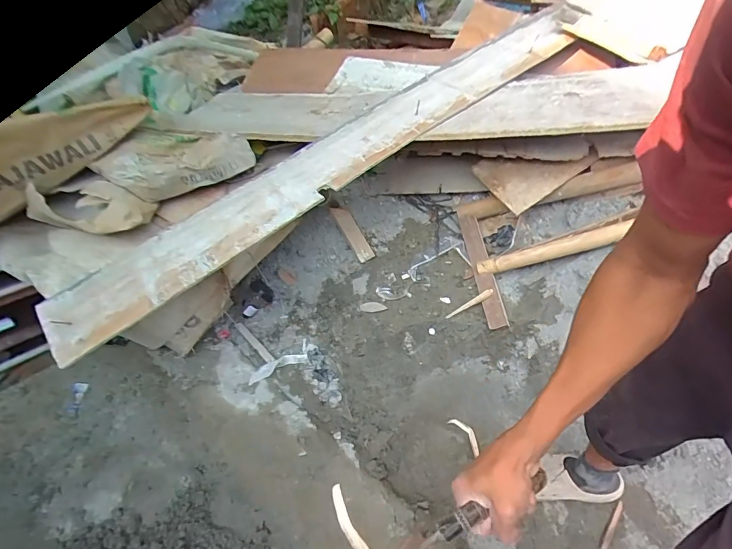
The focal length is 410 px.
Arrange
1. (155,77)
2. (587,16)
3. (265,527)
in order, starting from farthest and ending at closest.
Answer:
(155,77)
(587,16)
(265,527)

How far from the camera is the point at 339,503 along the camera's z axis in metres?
0.499

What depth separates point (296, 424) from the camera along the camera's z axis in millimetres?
1075

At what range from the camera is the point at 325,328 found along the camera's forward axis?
1.301 meters

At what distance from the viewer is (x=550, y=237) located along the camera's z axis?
1284 mm

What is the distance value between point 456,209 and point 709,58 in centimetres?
124.5

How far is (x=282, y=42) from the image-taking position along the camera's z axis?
1.994 metres

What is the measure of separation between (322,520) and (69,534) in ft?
2.079

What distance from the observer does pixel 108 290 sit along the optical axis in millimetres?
936

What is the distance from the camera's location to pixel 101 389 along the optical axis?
1158 millimetres

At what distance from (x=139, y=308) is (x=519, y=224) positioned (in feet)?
3.616

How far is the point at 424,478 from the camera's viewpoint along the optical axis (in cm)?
104.4

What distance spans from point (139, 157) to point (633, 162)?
4.505ft

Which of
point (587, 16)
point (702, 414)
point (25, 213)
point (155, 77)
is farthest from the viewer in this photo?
point (155, 77)

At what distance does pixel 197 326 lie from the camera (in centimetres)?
110.0

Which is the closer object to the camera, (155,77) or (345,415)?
(345,415)

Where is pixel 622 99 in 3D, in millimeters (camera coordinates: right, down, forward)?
(648, -442, 1016)

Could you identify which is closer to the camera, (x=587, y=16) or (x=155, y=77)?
(x=587, y=16)

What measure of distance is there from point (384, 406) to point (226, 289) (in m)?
0.553

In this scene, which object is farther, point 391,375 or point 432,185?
point 432,185

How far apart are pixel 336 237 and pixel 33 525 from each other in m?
1.114

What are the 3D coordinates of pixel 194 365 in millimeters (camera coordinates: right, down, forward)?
(-482, 259, 1165)

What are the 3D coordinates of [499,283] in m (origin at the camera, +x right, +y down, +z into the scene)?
(0.434, 0.029, 1.313)
